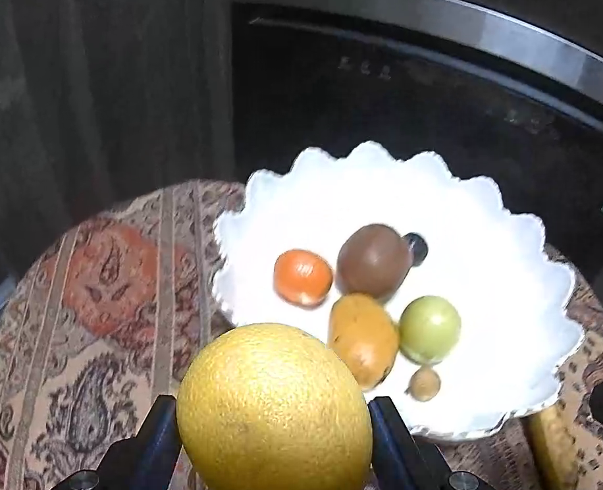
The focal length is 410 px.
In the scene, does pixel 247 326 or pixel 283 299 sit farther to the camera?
pixel 283 299

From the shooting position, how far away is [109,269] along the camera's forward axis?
1.125 feet

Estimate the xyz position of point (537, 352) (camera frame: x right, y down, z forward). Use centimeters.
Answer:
(18.1, 7.4, 26.2)

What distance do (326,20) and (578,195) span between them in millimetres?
383

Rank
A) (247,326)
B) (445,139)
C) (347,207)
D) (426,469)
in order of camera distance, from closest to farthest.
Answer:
(426,469) < (247,326) < (347,207) < (445,139)

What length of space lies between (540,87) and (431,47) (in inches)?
5.35

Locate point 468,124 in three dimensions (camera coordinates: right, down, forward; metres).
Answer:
(0.206, -0.154, 0.458)

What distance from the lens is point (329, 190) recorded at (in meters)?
0.376

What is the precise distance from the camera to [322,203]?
37.2 centimetres

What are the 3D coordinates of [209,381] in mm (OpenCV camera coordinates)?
(-23, 34, 95)

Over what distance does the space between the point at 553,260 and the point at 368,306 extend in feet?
0.886

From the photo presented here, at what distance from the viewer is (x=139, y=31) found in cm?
43.3

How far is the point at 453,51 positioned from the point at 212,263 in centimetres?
36.3

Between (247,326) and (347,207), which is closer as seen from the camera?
(247,326)

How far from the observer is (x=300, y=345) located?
102mm

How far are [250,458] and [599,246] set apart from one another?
1.803 ft

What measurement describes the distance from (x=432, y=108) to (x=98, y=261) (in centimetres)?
41.7

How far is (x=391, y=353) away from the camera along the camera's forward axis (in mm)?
260

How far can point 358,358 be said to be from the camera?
0.830ft

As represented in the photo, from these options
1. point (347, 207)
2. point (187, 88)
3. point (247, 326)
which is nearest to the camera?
point (247, 326)

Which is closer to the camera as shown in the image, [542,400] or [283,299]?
[542,400]

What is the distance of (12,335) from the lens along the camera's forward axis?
276mm

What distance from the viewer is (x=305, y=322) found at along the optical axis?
0.305m
